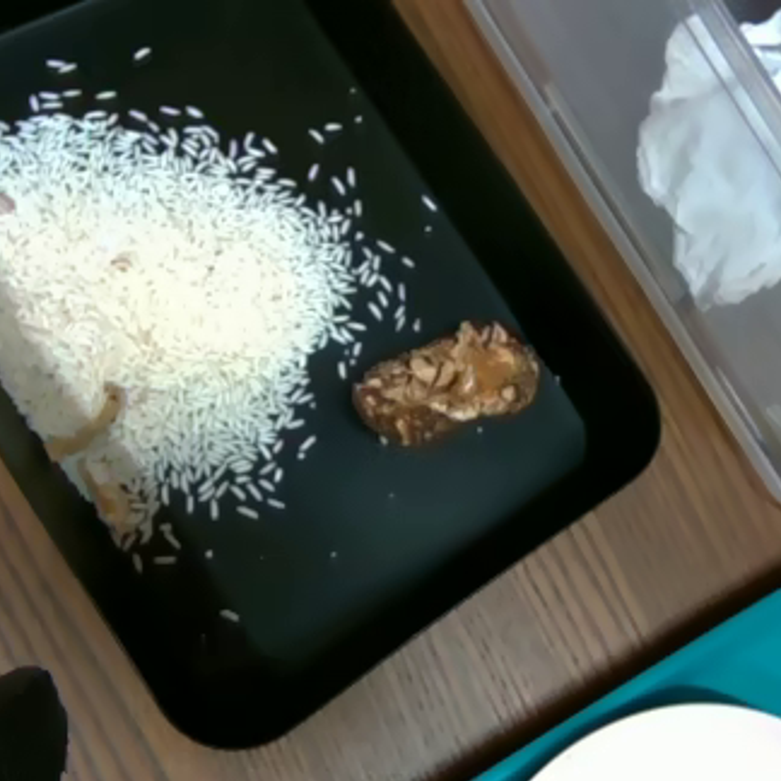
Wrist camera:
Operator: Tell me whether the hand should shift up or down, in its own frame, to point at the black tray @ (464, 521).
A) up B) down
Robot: B)
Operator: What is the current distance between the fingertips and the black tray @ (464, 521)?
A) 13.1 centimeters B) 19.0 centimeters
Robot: B)
